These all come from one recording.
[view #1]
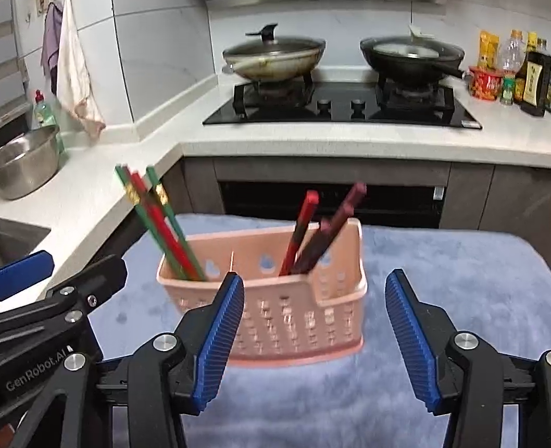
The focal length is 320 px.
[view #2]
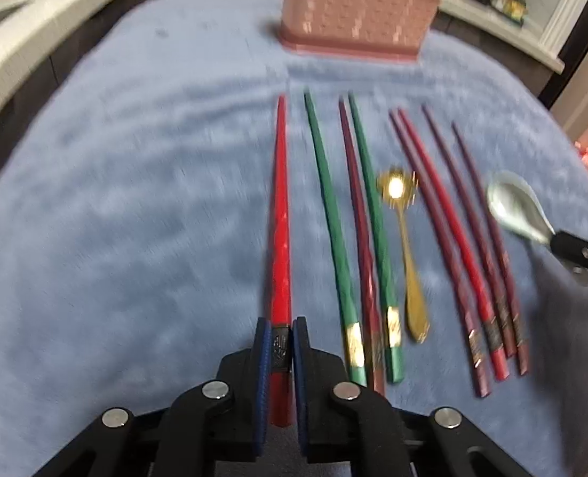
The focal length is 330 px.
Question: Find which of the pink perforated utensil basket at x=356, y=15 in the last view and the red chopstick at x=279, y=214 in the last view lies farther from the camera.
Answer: pink perforated utensil basket

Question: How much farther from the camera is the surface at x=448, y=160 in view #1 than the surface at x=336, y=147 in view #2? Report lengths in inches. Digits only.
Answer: 17.1

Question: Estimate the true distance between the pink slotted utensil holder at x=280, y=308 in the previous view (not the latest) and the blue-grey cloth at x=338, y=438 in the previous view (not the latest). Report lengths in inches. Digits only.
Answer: 5.7

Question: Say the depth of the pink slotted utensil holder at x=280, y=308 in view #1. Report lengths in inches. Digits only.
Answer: 11.1

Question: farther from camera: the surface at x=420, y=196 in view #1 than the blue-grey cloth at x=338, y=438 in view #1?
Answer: yes

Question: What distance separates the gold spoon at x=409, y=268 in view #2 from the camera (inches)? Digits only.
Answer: 7.6

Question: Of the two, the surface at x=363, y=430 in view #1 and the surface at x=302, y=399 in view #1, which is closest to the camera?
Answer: surface at x=363, y=430 in view #1

